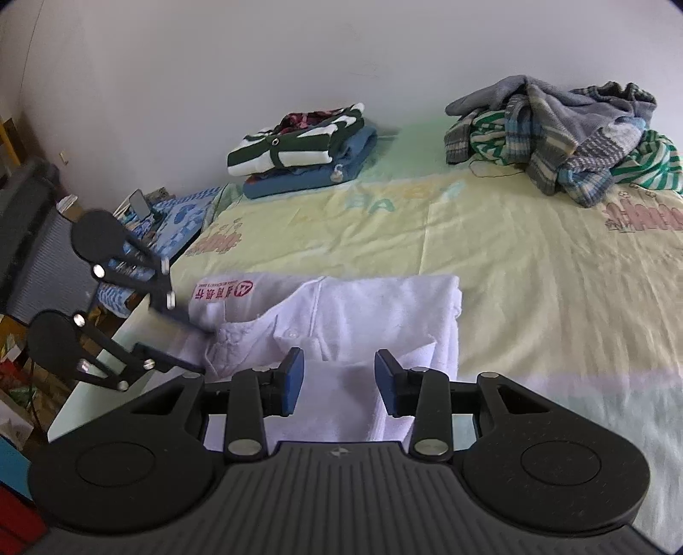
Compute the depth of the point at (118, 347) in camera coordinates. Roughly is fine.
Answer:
18 centimetres
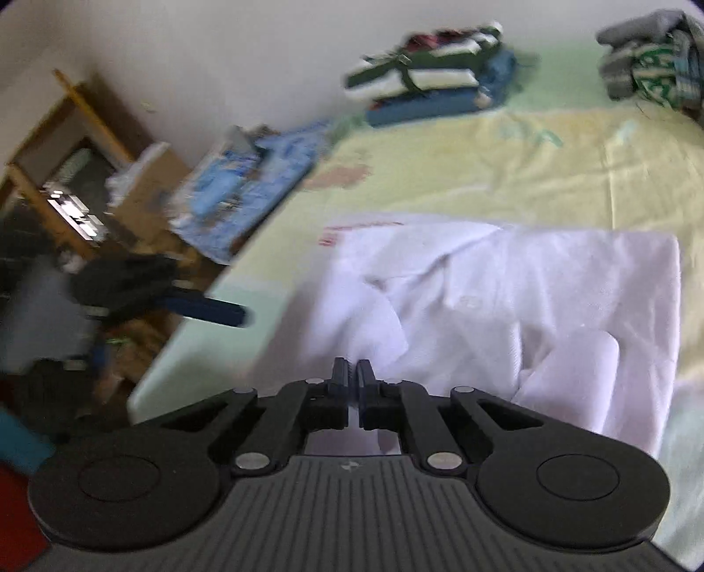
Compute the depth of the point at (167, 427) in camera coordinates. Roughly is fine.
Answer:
6 centimetres
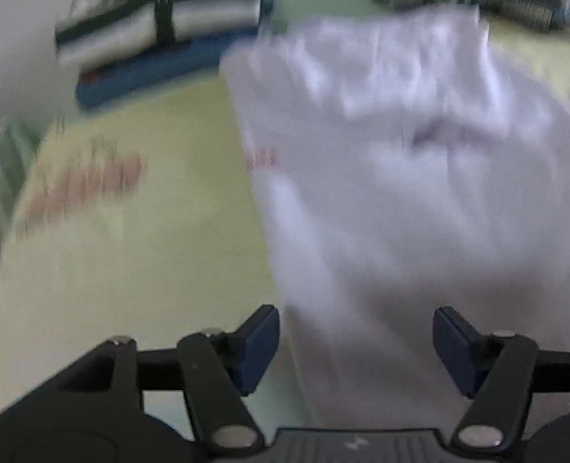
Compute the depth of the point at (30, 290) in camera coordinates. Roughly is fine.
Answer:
26 centimetres
